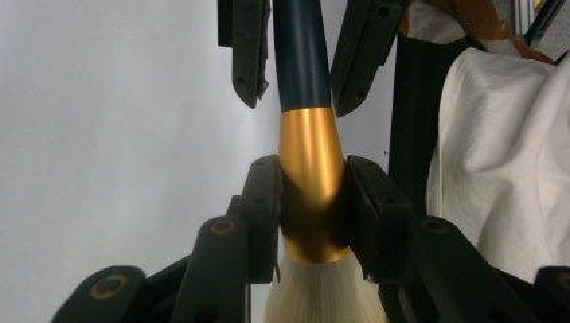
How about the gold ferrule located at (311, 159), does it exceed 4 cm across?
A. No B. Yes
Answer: A
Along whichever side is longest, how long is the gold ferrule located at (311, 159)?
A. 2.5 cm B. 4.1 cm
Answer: B
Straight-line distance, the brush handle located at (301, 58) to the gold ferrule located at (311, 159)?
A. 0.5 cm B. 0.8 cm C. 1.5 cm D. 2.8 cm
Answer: D
